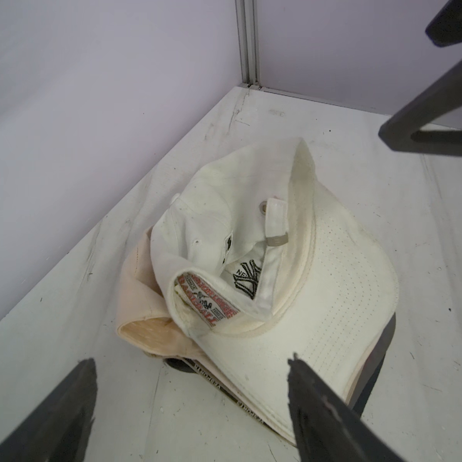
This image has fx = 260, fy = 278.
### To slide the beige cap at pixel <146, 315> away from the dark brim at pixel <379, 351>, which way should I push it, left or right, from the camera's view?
left

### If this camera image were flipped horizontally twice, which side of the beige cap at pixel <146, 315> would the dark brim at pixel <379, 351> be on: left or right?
right

